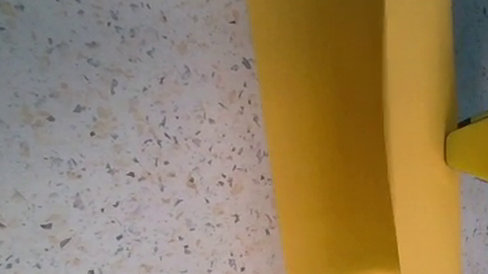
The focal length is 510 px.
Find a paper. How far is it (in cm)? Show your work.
Location: (354, 48)
Edges: (268, 148), (444, 137)
Size in pixels = sqrt((444 - 268)^2 + (148 - 137)^2) = 176 px
Actual size ≈ 7.9 cm
Depth = focal length * actual size / size in pixels = 510 * 7.9 / 176 = 22.9 cm
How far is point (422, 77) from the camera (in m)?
0.211
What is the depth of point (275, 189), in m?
0.216
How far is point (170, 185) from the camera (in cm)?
18.2
